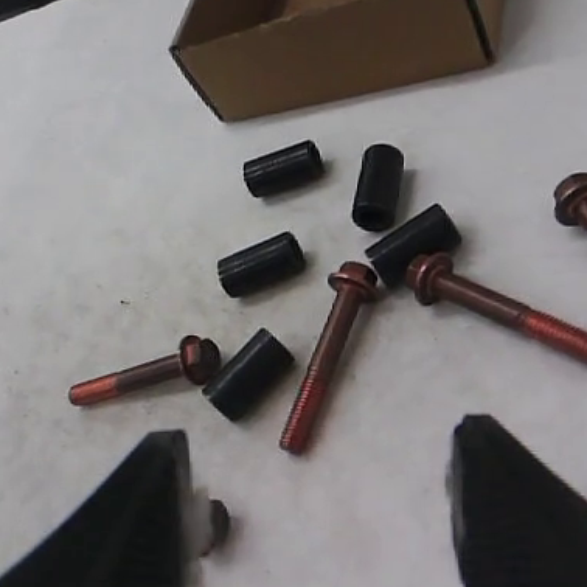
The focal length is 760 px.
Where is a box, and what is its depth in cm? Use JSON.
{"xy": [298, 20], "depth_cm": 33.6}
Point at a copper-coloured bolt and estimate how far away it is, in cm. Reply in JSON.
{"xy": [194, 362], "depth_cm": 29.1}
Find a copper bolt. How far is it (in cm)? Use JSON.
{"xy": [581, 193], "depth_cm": 25.7}
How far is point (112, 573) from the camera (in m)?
0.086
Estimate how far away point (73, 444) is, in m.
0.314
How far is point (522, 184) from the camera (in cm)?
28.8
